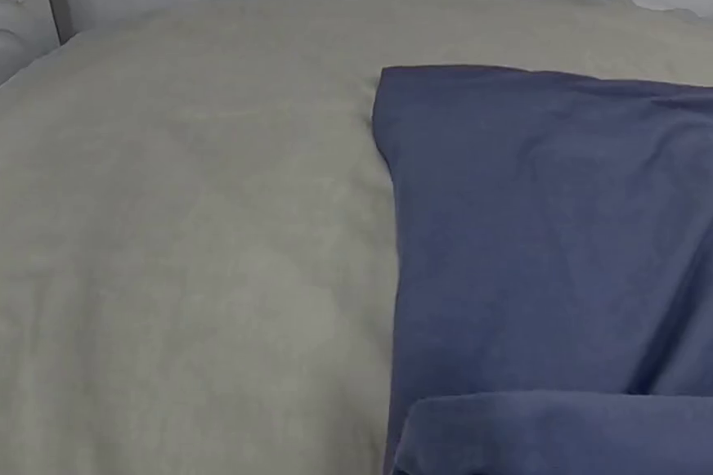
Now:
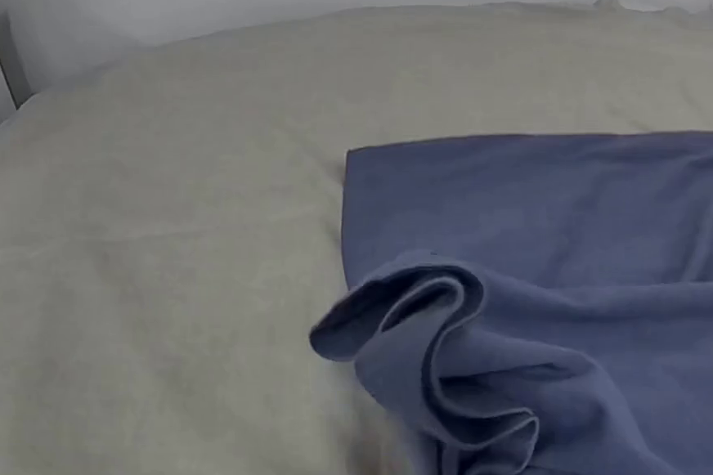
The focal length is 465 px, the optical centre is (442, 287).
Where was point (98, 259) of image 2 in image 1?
[164, 129]
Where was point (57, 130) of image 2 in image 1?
[112, 54]
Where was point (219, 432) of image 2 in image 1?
[265, 222]
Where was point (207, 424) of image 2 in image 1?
[255, 218]
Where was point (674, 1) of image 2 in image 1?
[685, 4]
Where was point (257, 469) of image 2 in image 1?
[293, 241]
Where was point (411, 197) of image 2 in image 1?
[428, 100]
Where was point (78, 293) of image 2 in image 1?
[146, 149]
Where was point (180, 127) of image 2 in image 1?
[233, 52]
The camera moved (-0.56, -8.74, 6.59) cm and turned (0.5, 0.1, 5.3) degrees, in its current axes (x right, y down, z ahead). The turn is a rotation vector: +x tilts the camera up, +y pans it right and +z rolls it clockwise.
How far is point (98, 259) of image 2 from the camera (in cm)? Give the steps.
Match in image 1: (164, 129)
Lens distortion: too large to triangulate
Depth by eye ≈ 26.7 cm
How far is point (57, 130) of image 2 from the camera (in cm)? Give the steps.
Match in image 1: (112, 54)
Lens distortion: too large to triangulate
Depth by eye ≈ 48.3 cm
